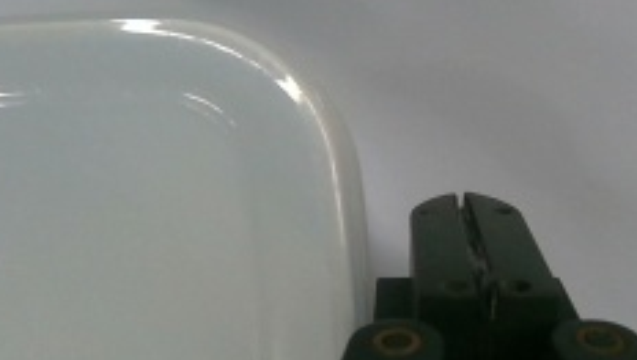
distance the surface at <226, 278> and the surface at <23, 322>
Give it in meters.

0.055 meters

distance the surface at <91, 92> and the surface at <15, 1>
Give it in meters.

0.037 meters

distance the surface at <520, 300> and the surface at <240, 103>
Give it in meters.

0.102 meters

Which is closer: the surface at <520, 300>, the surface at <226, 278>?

the surface at <520, 300>

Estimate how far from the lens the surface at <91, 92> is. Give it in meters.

0.168 meters

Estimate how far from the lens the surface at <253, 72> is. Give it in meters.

0.162 meters

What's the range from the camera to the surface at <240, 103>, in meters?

0.159 meters

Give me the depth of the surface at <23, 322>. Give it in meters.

0.159 meters

